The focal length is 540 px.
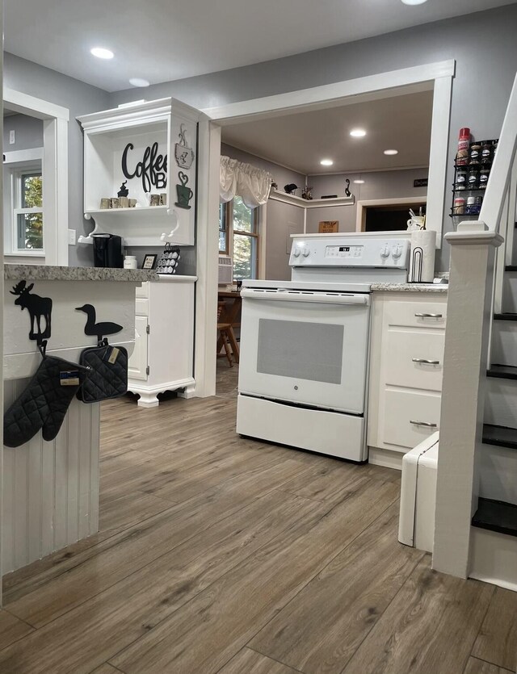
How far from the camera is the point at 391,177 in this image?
25.2ft

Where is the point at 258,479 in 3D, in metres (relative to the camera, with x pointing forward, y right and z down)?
(2.43, 0.00, 0.64)

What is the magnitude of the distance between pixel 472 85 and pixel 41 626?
123 inches

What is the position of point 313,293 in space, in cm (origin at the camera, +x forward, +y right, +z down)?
(273, 28, -22)

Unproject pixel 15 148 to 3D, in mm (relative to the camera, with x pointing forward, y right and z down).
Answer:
(5254, -2367, -1836)

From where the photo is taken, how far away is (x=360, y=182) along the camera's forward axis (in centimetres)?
784

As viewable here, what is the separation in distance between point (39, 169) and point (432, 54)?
12.9 ft

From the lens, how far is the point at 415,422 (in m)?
2.57

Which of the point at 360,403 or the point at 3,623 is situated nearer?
the point at 3,623

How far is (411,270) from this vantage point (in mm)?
2977

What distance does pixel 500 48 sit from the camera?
2850 mm

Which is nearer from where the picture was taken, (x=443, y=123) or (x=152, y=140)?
(x=443, y=123)

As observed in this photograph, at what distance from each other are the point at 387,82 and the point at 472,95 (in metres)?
0.52

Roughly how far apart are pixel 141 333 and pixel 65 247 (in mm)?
1039

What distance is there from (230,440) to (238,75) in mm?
2532

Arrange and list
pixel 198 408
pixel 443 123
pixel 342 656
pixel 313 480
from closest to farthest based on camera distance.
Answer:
pixel 342 656 < pixel 313 480 < pixel 443 123 < pixel 198 408

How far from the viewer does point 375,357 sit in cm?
265

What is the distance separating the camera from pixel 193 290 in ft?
13.4

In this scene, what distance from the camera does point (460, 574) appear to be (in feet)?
5.40

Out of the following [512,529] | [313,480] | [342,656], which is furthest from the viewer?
[313,480]

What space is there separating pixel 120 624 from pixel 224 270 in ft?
17.3

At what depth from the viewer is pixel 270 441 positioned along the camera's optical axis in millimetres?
2986

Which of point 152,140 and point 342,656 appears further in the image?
point 152,140
